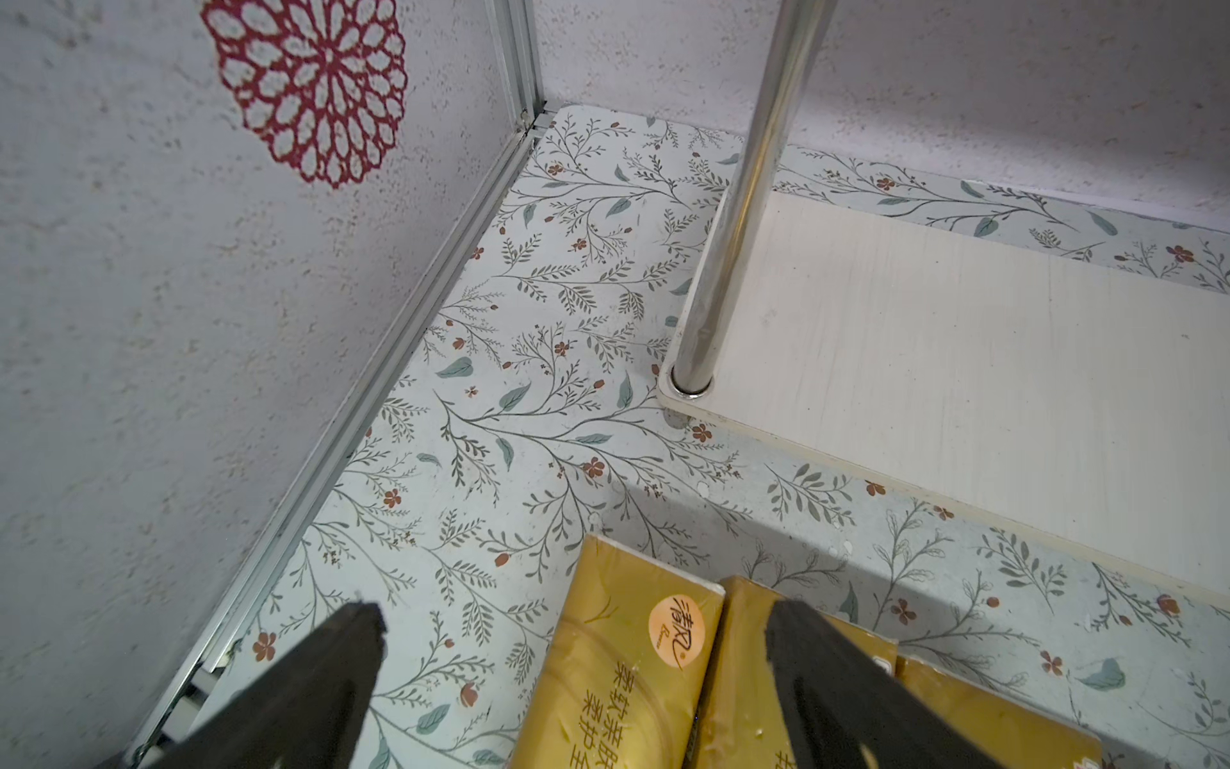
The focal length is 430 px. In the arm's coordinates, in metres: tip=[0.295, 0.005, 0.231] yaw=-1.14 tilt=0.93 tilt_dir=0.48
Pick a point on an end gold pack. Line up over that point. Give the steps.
End gold pack: at (618, 664)
Going straight down, the gripper lands at: (605, 616)
Offset right in the picture ≈ 0.007 m
Offset up in the picture ≈ -0.021 m
Picture right, in the arm's axes = (cos(yaw), sin(yaw)) = (cos(-1.14), sin(-1.14)) = (0.418, -0.909)
Picture up, in the arm's axes = (-sin(yaw), cos(yaw)) = (0.909, 0.418)
Move = offset right · picture right + offset up · picture up = 0.007 · (0.418, -0.909) + (-0.021) · (0.909, 0.418) = (-0.016, -0.015) m
New position = tip + move = (0.295, 0.005) + (-0.016, -0.015) = (0.279, -0.010) m
Length of the move = √((-0.016)² + (-0.015)²) = 0.022 m
Already lined up (within 0.02 m)? 0.022 ≥ 0.02, so no
